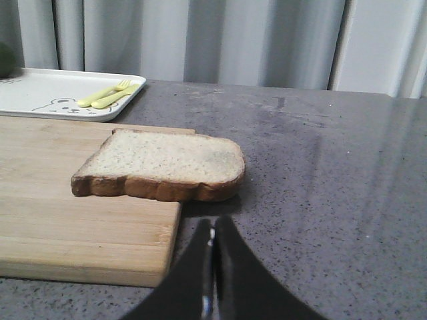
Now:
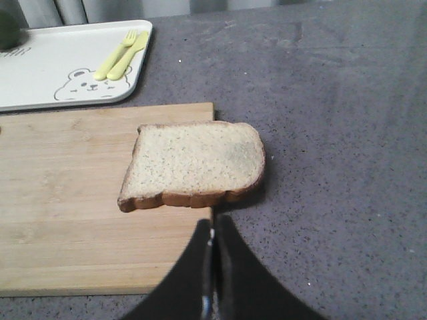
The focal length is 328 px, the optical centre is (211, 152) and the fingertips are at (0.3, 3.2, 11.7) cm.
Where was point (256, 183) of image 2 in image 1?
[234, 181]
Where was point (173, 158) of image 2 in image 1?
[145, 153]
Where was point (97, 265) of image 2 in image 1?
[25, 238]
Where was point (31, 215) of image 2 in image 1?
out of view
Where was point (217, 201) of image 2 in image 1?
[188, 194]
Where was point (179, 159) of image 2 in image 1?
[152, 155]
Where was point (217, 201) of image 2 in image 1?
[188, 195]
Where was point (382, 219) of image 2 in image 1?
[372, 240]
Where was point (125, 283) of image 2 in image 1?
[55, 258]
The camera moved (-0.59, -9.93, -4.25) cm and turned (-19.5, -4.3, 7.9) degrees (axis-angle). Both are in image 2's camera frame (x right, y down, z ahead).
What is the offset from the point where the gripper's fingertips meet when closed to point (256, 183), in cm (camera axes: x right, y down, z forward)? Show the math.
In image 1: (234, 181)
Lens distortion: small
Corrected for the turn = (234, 181) rotated by (19.5, 4.3, -7.9) degrees = (256, 62)
Parallax in y = 62 − 183 = -121 px
Pixels from centre = 62 − 152 = -90 px
Depth = (focal length × move down − pixels from centre × move ahead) / parallax = (328 × (-9.93) − (-90) × (-4.25)) / (-121) = (-3257.04 − 382.5) / (-121) = -3639.54 / (-121) = 30.1 cm
Right of the camera = (x − centre x) × depth / focal length = (256 − 211) × 30.1 / 328 = 4.1 cm
Down from the camera = (y − centre y) × depth / focal length = (183 − 152) × 30.1 / 328 = 2.8 cm
Offset = (right, down, depth) − fingertips = (4.1, 2.8, 30.1) − (0.3, 3.2, 11.7) = (3.8, -0.4, 18.4) cm
Between the fingers? no
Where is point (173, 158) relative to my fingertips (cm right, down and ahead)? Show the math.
In image 1: (145, 153)
Lens distortion: small
Corrected for the turn = (145, 153) rotated by (19.5, 4.3, -7.9) degrees = (160, 46)
Parallax in y = 46 − 158 = -112 px
Pixels from centre = 46 − 152 = -106 px
Depth = (focal length × move down − pixels from centre × move ahead) / parallax = (328 × (-9.93) − (-106) × (-4.25)) / (-112) = (-3257.04 − 450.5) / (-112) = -3707.54 / (-112) = 33.1 cm
Right of the camera = (x − centre x) × depth / focal length = (173 − 211) × 33.1 / 328 = -3.8 cm
Down from the camera = (y − centre y) × depth / focal length = (158 − 152) × 33.1 / 328 = 0.6 cm
Offset = (right, down, depth) − fingertips = (-3.8, 0.6, 33.1) − (0.3, 3.2, 11.7) = (-4.1, -2.6, 21.4) cm
Between the fingers? no
